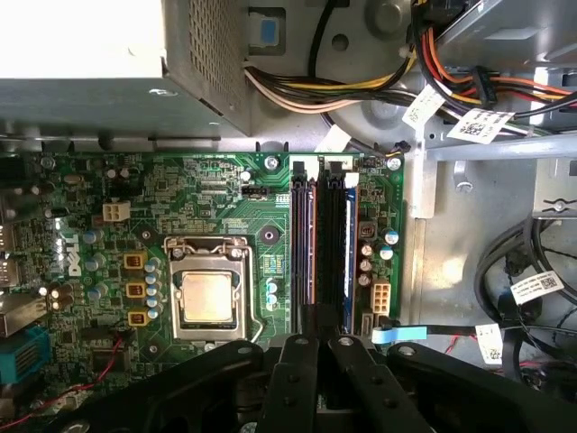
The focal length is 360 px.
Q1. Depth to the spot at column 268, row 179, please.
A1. 0.213 m.

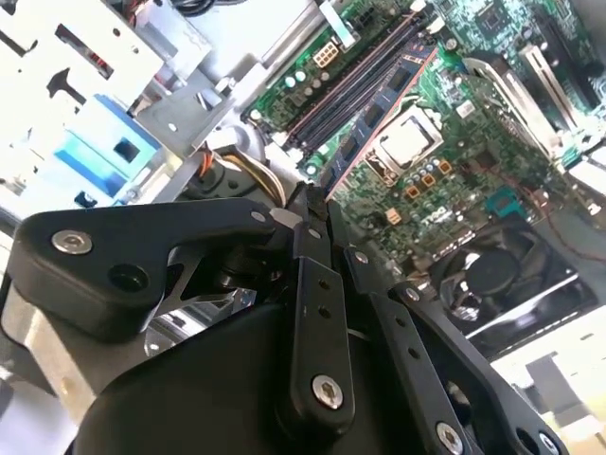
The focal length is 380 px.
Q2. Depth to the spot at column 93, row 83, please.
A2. 0.186 m.

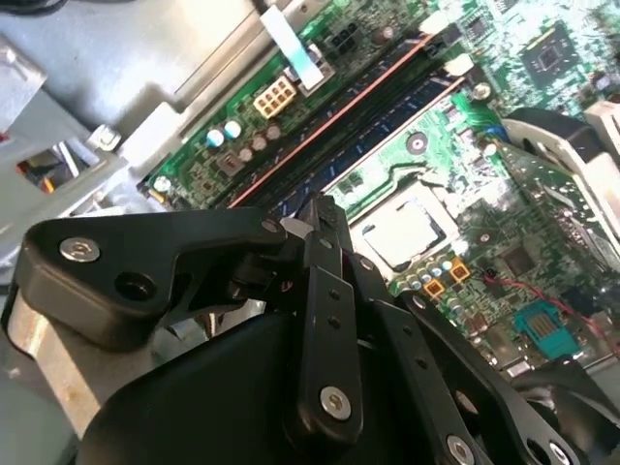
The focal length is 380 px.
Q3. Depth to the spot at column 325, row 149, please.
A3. 0.200 m.

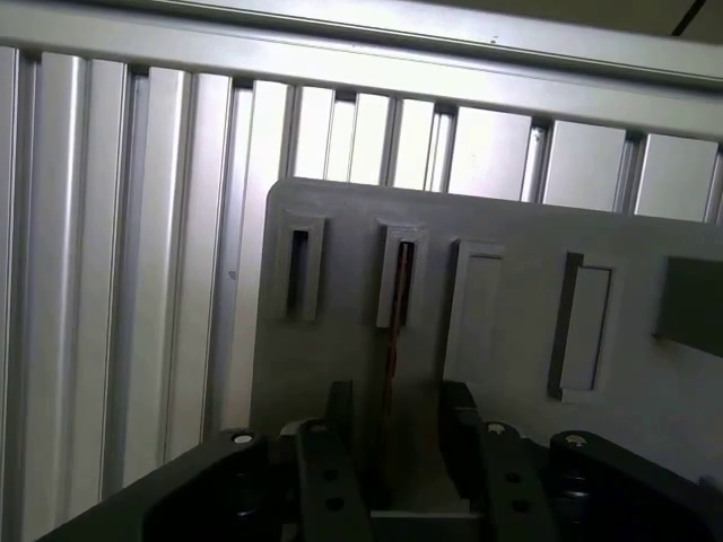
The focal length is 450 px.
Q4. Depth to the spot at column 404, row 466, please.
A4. 0.180 m.

